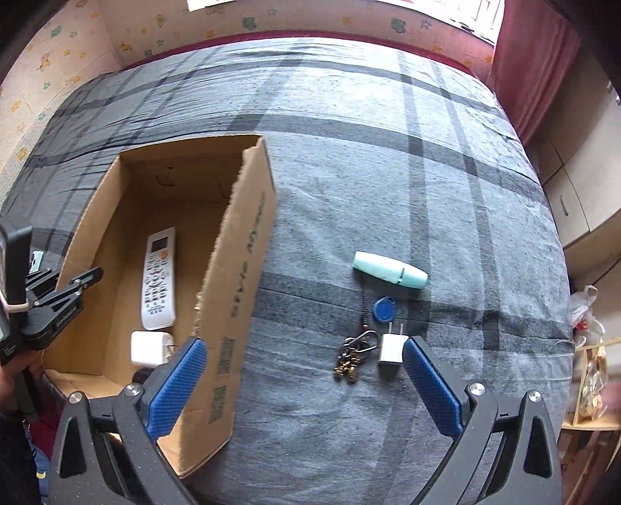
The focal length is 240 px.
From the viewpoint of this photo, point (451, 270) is 10.4 inches away.
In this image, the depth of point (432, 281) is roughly 10.2 inches.
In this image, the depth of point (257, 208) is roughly 8.6 inches.
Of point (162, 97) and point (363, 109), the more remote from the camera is point (162, 97).
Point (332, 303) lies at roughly 10.1 inches from the camera.
